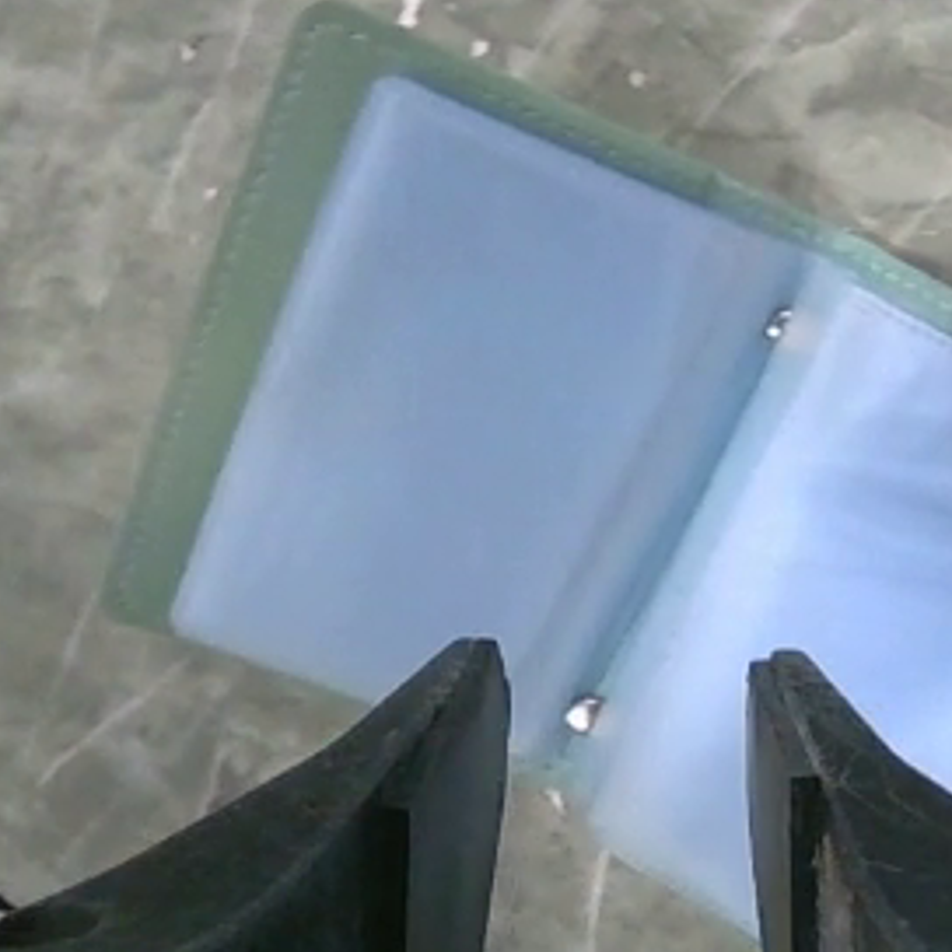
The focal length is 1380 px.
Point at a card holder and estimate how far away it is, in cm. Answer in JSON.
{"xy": [722, 498], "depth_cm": 20.6}
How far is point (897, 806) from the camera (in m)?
0.096
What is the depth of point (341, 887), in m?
0.086
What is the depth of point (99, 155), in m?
0.258
